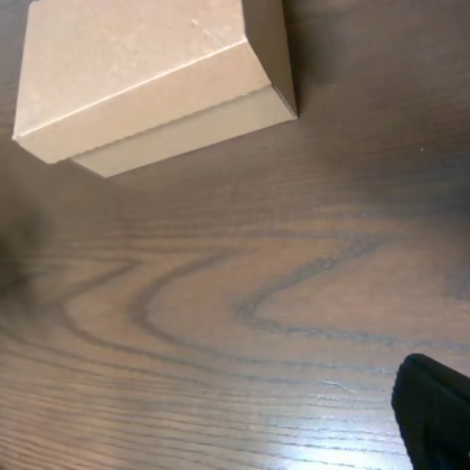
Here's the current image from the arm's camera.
1. Compute the left/right, up/down and forward/back components of the move to the box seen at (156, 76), in the hand frame.
(1) 0.023 meters right, then 0.051 meters down, then 0.203 meters forward (2) 0.023 meters left, then 0.051 meters up, then 0.203 meters forward (3) 0.023 meters right, then 0.051 meters up, then 0.203 meters forward (4) 0.023 meters left, then 0.051 meters down, then 0.203 meters forward
(2)
